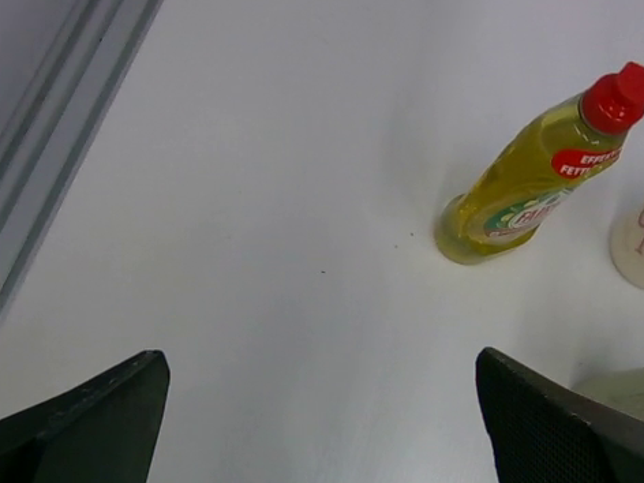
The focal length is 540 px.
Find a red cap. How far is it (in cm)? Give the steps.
Location: (614, 101)
Opposite edges: (601, 78), (638, 119)
Apparent size = √((638 - 601)² + (119 - 78)²) = 55 px
Real size ≈ 2.8 cm
Distance = focal length × real size / apparent size = 540 × 2.8 / 55 = 27.5 cm
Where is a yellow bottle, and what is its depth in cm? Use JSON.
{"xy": [575, 139], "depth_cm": 28.6}
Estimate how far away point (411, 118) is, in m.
0.475
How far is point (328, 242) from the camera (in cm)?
43.8
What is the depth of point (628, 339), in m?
0.442
